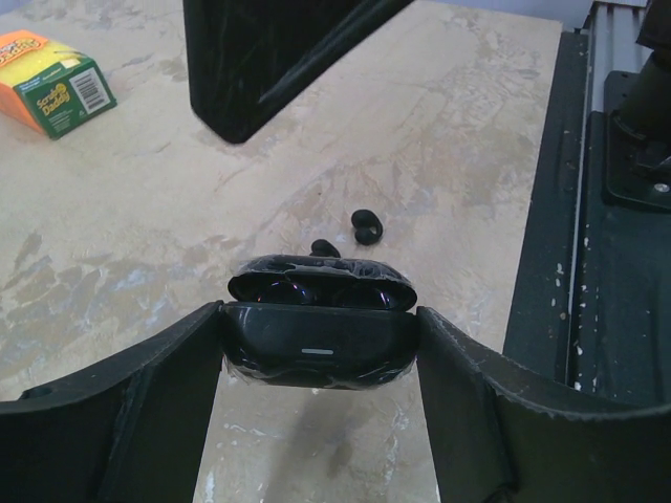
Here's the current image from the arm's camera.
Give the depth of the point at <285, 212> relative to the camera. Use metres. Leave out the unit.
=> 0.313
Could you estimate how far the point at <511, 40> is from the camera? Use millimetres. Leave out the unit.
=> 488
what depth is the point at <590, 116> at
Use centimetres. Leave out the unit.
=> 38.2
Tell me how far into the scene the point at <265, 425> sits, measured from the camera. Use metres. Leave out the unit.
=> 0.216
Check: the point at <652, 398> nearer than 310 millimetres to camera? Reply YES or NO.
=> YES
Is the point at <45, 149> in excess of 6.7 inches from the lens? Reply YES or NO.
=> YES
